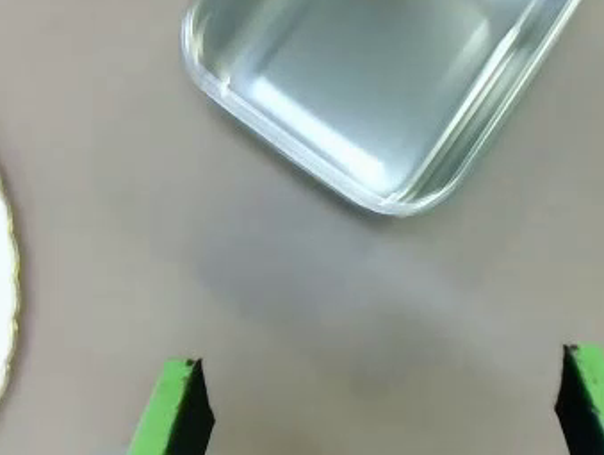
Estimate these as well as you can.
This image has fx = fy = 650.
How far does the camera sit from the spot at (x=309, y=439) (millimetres)? Just the number.
279
How far does the camera sit from the spot at (x=437, y=411) (millimetres)? Just the number.
283
How far does the camera sit from the spot at (x=261, y=4) (millimetres)? Just the number.
287
How far does the camera sit from the spot at (x=439, y=382) (millimetres)? Just the number.
285
How far does the camera sit from the spot at (x=248, y=156) (millimetres)? Just the number.
291
How far does the camera sit from the spot at (x=417, y=418) (millimetres)? Just the number.
282
how far away is the spot at (x=68, y=388) from the camera in this shot
Answer in millimetres. Just the number.
275
